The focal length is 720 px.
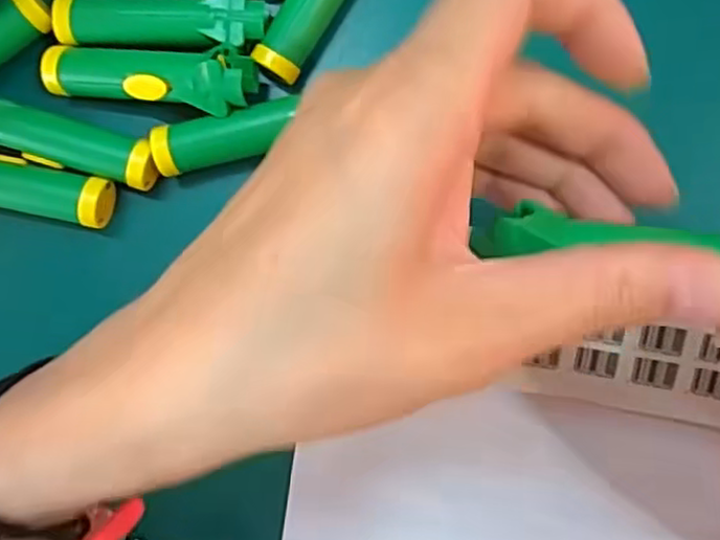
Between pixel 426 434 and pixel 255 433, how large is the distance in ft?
0.435

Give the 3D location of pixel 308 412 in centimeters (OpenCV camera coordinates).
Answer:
(-1.0, 2.8, 14.5)

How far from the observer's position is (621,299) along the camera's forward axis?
0.153 m

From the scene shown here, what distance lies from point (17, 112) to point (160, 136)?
0.058 m

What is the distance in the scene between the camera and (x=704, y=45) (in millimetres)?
287

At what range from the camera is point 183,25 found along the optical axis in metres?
0.266

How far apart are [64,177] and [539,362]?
19.4 centimetres

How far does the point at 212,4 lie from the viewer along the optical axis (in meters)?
0.262

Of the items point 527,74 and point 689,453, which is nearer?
point 527,74

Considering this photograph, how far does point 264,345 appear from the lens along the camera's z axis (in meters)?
0.142

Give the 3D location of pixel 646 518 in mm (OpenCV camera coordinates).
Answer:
(105, 90, 273)

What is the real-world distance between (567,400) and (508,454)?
3.0cm

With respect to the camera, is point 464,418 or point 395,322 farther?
point 464,418

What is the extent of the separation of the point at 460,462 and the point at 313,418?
0.141 meters

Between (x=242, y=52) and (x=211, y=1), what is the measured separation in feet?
0.077

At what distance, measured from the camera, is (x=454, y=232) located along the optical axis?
15.2cm

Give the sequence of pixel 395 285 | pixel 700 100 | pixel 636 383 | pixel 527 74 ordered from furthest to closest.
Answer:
pixel 700 100, pixel 636 383, pixel 527 74, pixel 395 285

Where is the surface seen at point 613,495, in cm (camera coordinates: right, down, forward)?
(9.3, 8.2, 27.3)

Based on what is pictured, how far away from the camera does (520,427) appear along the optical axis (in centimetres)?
27.1

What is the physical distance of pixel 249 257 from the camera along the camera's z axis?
147 millimetres

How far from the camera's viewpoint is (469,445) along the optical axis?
0.889ft

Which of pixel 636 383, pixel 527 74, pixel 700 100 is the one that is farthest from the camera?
pixel 700 100

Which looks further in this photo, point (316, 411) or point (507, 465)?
point (507, 465)
